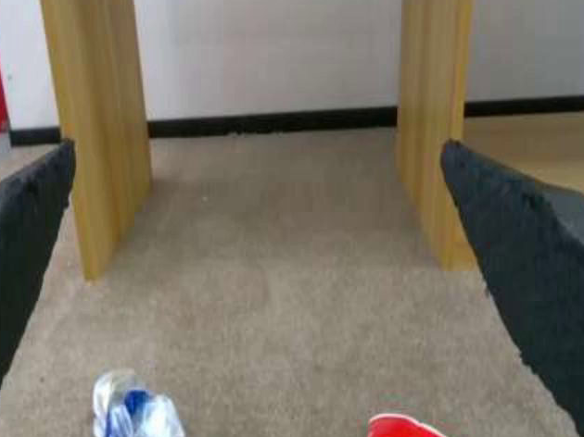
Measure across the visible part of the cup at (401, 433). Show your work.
Physical size ≈ 8.3 cm
Edge pixels: (367, 433), (444, 434)
Size in the image = √((444 − 367)² + (434 − 433)²) = 77 px
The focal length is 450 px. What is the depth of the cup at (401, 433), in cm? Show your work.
Distance = focal length × physical size / size in the image = 450 × 8.3 / 77 = 48.5 cm
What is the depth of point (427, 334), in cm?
66.8
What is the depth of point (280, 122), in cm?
136.7
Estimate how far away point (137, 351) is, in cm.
70.2
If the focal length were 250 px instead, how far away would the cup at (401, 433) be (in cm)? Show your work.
Distance = focal length × physical size / size in the image = 250 × 8.3 / 77 = 26.9 cm
